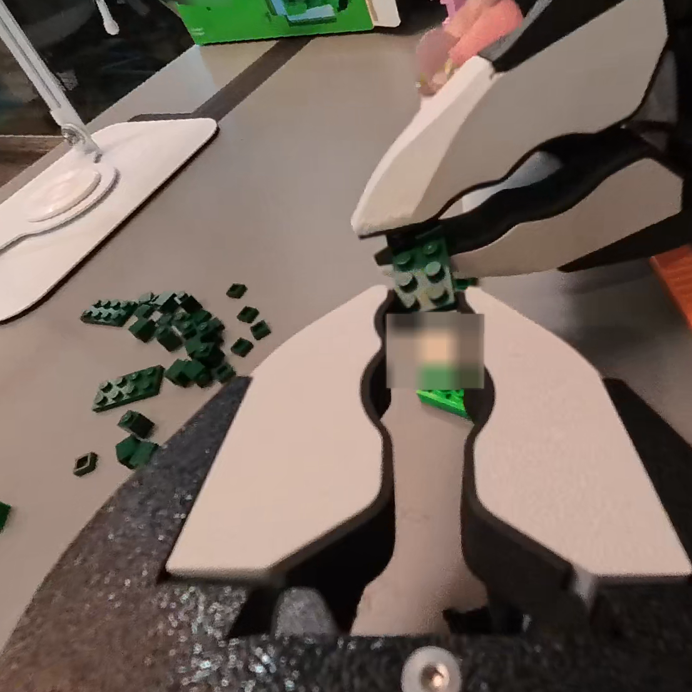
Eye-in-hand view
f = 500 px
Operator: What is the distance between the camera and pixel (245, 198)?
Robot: 0.343 metres
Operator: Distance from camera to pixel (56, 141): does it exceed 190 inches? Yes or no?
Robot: no
